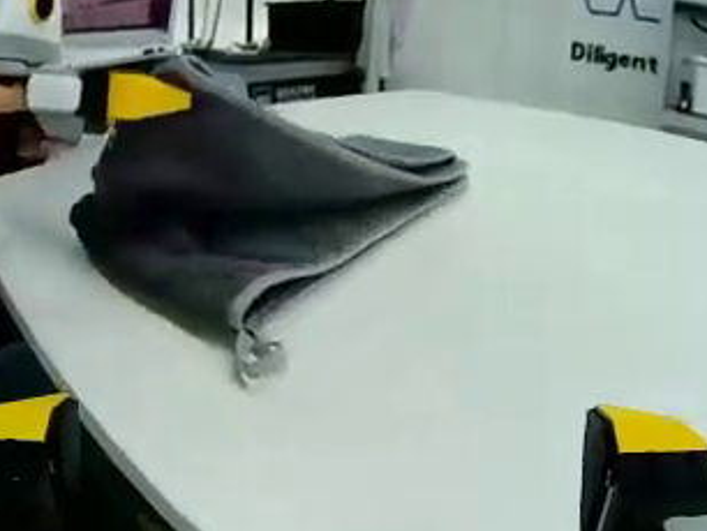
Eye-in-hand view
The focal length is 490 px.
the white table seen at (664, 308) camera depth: 0.280 m
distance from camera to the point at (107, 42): 0.649 m
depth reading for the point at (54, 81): 0.224 m
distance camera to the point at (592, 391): 0.213 m
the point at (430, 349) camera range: 0.247 m
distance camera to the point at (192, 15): 4.894 m
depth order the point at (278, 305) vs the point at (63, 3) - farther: the point at (63, 3)
